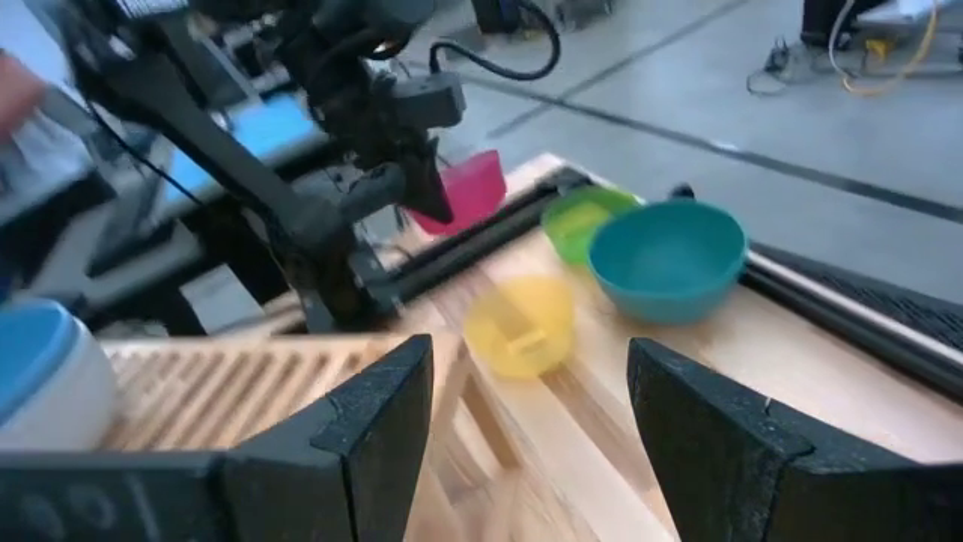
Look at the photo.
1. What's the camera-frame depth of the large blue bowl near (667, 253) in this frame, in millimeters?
Approximately 547 mm.
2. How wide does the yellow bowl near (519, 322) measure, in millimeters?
Approximately 128 mm.
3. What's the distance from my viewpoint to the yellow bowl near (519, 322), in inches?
Approximately 22.5 in.
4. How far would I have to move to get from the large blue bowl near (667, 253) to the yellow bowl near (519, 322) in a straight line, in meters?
Approximately 0.184 m.
